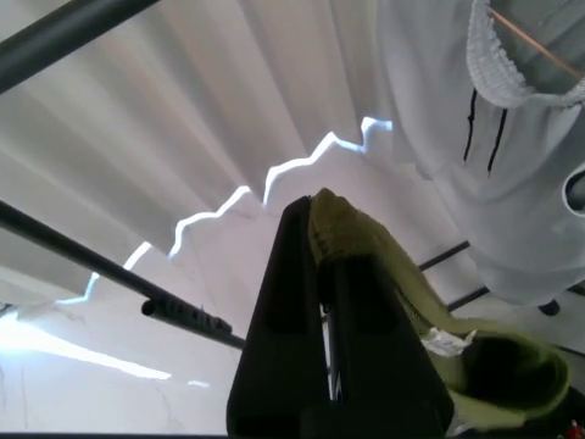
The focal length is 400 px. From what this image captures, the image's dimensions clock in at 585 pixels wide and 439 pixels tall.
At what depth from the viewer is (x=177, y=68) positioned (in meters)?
1.00

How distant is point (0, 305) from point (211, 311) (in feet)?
2.83

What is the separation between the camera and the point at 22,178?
1.05 m

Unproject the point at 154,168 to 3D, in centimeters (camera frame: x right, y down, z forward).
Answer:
(-43.9, -16.0, 124.2)

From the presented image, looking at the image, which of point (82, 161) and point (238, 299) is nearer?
point (82, 161)

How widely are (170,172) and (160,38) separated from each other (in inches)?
17.96

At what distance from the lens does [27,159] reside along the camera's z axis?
99.8 centimetres

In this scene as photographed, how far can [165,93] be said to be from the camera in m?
1.04

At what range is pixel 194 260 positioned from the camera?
1.46 metres

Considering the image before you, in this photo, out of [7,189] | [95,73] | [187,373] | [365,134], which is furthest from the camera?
[365,134]

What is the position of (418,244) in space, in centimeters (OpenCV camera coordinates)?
(39.5, 7.9, 126.1)

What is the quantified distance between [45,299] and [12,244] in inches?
14.15

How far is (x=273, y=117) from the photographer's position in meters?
1.28

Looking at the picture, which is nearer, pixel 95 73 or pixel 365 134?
pixel 95 73

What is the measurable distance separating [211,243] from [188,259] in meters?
0.10

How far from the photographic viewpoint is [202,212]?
4.931 feet

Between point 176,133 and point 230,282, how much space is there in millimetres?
537

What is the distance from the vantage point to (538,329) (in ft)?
3.50

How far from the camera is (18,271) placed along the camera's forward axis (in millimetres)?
1274

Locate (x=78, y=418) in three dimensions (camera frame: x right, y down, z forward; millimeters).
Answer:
(-724, 675, 1304)

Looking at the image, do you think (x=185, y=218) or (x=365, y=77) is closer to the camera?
(x=365, y=77)

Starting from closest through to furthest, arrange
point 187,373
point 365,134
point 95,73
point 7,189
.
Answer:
1. point 95,73
2. point 7,189
3. point 187,373
4. point 365,134

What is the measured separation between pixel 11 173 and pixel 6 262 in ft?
1.21
